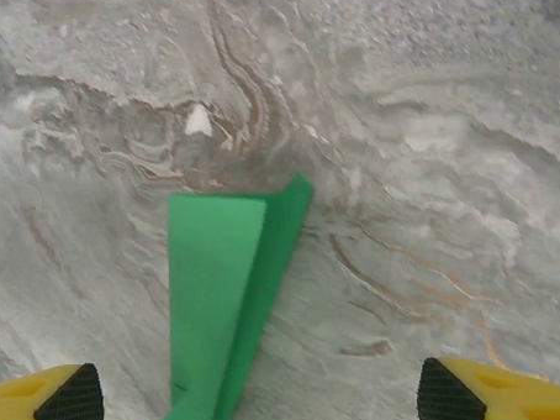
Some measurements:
From the viewpoint of this photo, the spot at (286, 193) is 224 mm away.
The camera's distance to the spot at (497, 151) comes out to 173 mm.
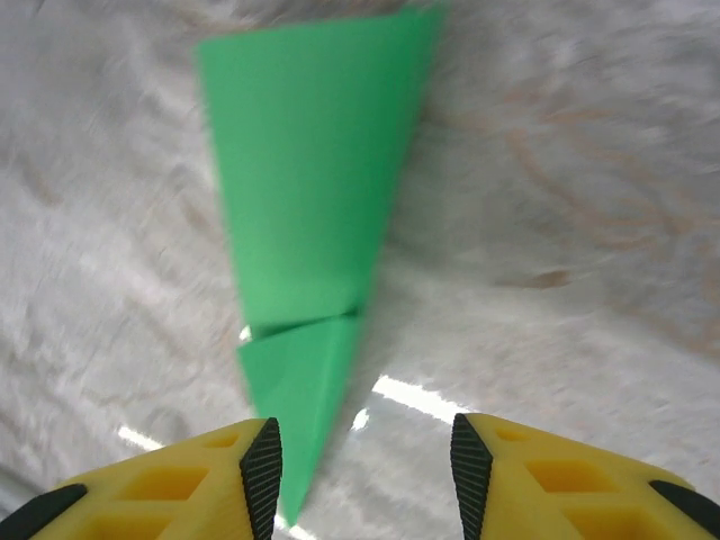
From the viewpoint of this photo, the spot at (591, 309) is 143 mm away.
The camera's distance to the spot at (655, 259) comes out to 135 mm.
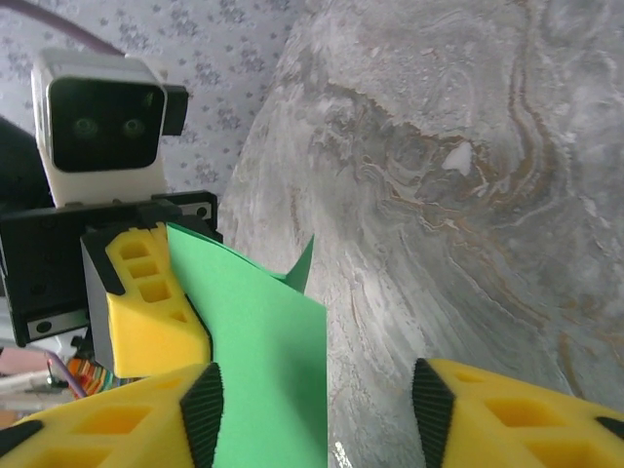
From the viewpoint of this photo, the spot at (427, 415) is 84 mm away.
The camera's distance to the spot at (604, 43) comes out to 155 mm.
